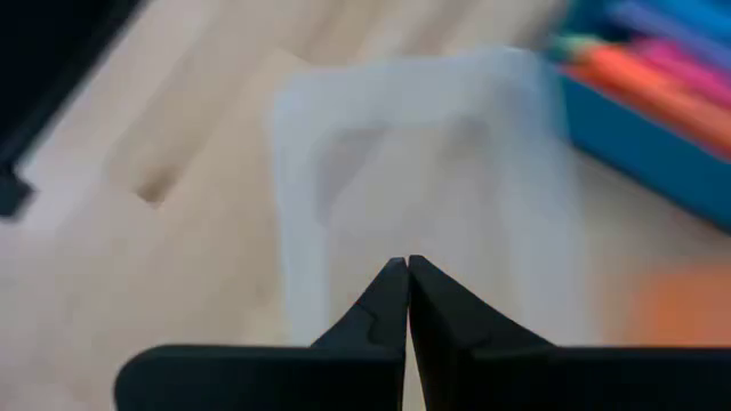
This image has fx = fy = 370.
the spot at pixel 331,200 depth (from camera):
22.7 cm
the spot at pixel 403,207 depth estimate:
22.5 cm
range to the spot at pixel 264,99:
23.6 cm
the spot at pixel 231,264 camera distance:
22.4 cm
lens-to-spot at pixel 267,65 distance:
23.8 cm
